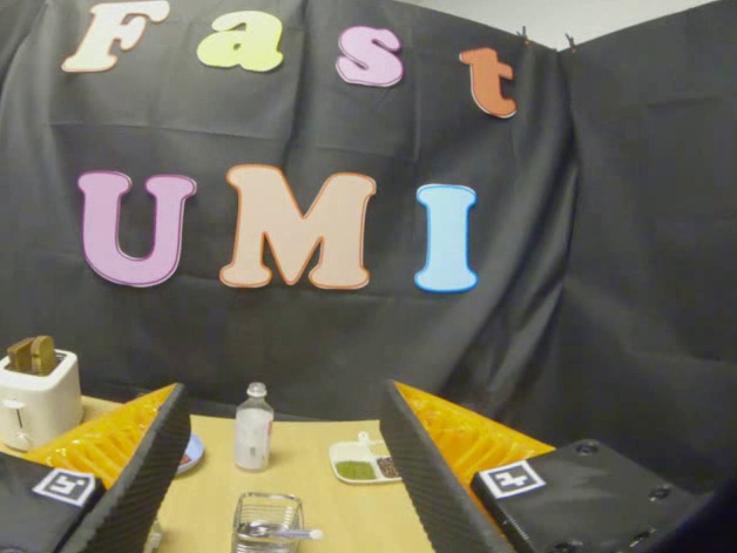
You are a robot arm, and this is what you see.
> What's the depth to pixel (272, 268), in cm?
roughly 87.3 cm
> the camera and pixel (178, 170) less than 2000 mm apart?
yes
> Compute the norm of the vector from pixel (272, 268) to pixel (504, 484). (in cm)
roughly 84.2 cm
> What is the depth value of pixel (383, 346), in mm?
roughly 939 mm
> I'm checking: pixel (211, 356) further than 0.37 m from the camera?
yes
